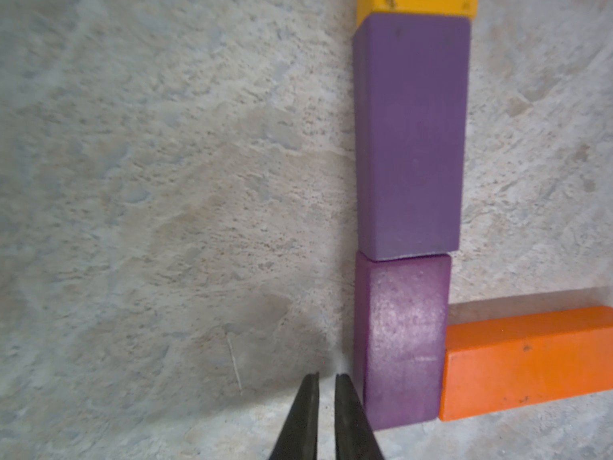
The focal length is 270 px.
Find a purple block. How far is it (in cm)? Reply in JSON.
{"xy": [402, 290], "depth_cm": 8.4}
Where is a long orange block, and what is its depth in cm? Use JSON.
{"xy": [536, 358], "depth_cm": 9.9}
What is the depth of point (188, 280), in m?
0.083
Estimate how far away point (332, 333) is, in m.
0.096
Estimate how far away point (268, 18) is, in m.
0.073
